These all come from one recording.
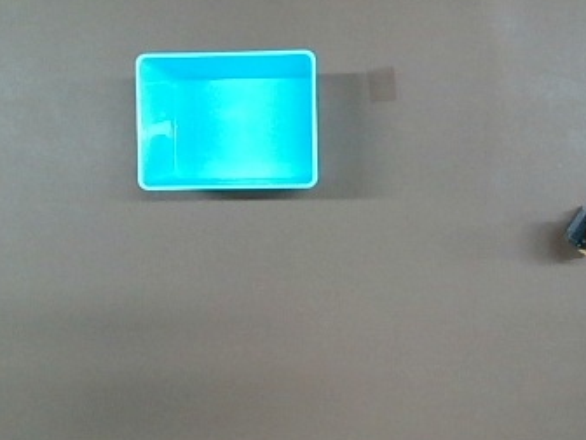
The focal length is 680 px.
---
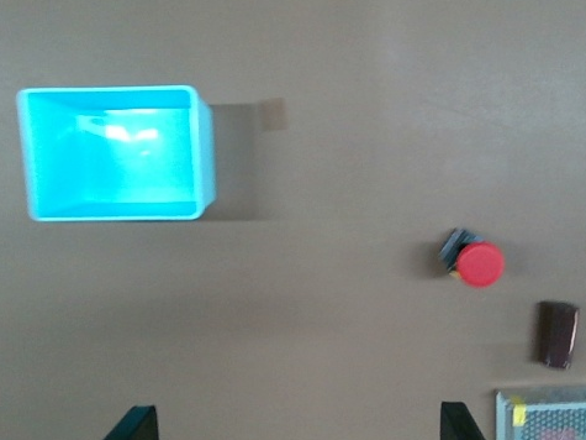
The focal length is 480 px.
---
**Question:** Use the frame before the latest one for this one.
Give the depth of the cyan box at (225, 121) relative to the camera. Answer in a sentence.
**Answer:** The estimated depth of the cyan box at (225, 121) from the camera is 61.0 centimeters.

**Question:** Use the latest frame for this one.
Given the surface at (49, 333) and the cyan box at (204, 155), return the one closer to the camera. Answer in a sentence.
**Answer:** Comparing the surface at (49, 333) with the cyan box at (204, 155), the nearer to the camera is the cyan box at (204, 155).

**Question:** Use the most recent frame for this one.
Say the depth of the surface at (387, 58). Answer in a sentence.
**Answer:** Along the camera's viewing axis, the surface at (387, 58) is 44.0 centimeters out.

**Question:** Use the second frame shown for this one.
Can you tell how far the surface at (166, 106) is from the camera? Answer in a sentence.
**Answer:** By my estimate, the surface at (166, 106) is 46.2 centimeters from the camera.

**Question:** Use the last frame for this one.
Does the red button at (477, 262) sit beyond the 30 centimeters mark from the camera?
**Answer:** Yes.

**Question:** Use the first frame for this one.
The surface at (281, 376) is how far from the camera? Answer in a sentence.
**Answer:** From where the picture was taken, the surface at (281, 376) is about 61.4 centimeters away.

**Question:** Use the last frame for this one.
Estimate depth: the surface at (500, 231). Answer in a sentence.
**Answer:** The z-distance from the camera to the surface at (500, 231) is 44.7 centimeters.

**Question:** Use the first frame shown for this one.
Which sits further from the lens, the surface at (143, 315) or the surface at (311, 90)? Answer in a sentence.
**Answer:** Of the surface at (311, 90) and the surface at (143, 315), the more remote from the camera is the surface at (143, 315).

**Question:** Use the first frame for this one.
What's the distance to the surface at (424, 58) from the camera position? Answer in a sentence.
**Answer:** The z-distance from the camera to the surface at (424, 58) is 58.6 centimeters.

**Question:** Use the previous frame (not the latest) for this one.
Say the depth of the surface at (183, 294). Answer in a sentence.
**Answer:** The surface at (183, 294) sits 62.2 centimeters from the camera.

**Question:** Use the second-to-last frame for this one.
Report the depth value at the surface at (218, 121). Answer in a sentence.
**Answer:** The camera is separated from the surface at (218, 121) by 61.1 centimeters.

